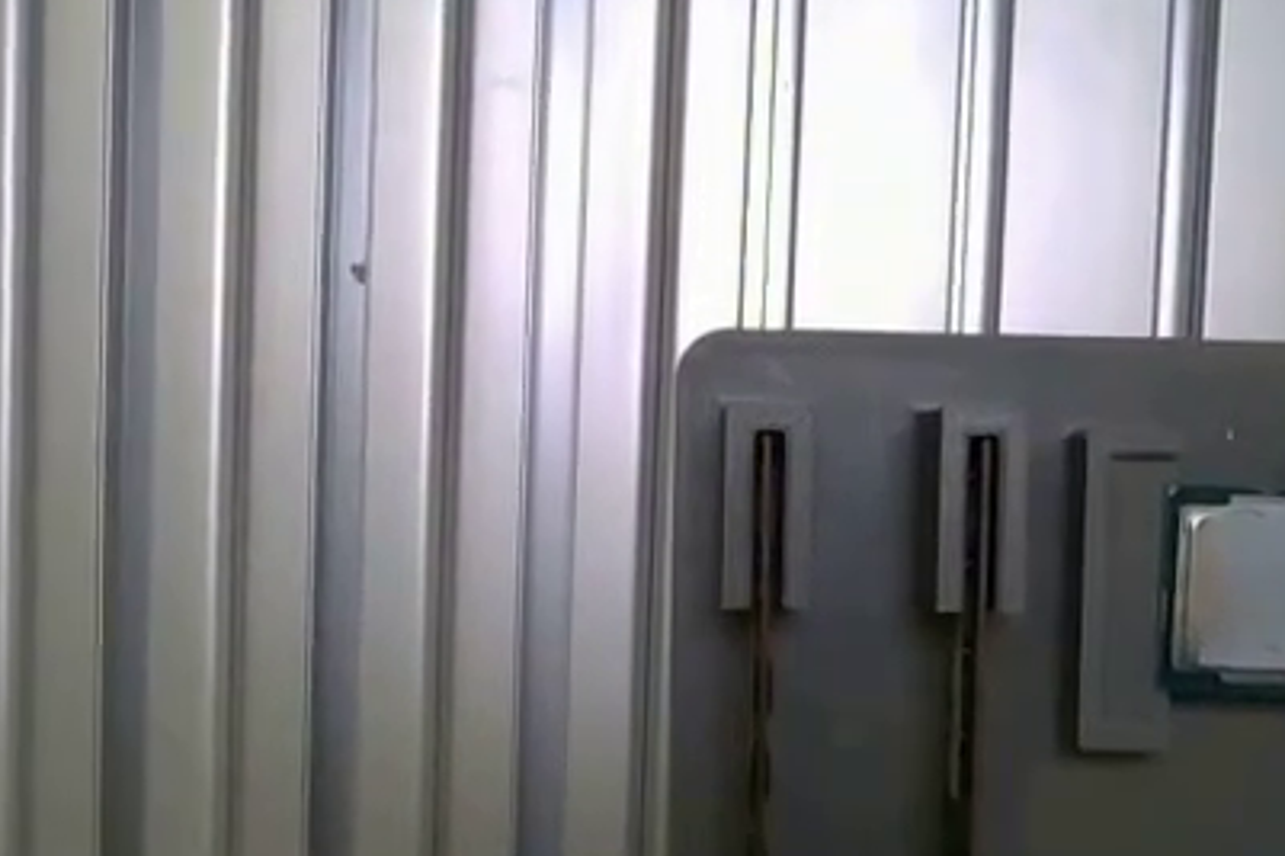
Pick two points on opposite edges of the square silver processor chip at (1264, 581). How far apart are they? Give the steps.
Real size: about 3.4 cm
Edges: (1259, 683), (1269, 494)
Apparent size = sqrt((1269 - 1259)^2 + (683 - 494)^2) = 189 px
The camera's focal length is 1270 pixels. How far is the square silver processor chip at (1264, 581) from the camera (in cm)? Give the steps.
Depth = focal length * real size / apparent size = 1270 * 3.4 / 189 = 22.8 cm
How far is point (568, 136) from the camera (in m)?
0.24
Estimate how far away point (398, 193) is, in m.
0.24
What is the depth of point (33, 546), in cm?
23.8
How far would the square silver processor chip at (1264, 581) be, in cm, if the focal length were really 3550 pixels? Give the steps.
Depth = focal length * real size / apparent size = 3550 * 3.4 / 189 = 63.9 cm
